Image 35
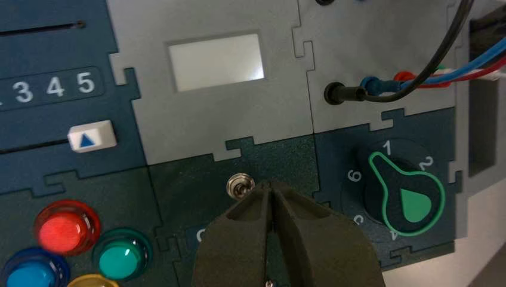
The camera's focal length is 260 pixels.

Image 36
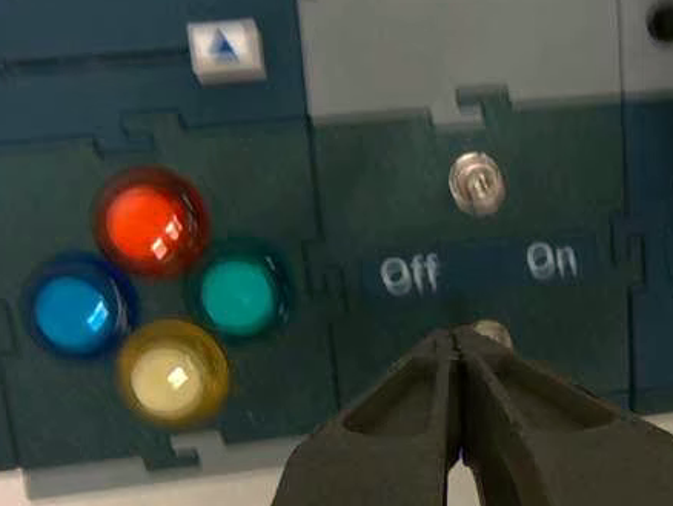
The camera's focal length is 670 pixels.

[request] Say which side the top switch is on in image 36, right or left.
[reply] right
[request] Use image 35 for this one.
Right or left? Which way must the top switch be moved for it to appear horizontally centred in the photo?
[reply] right
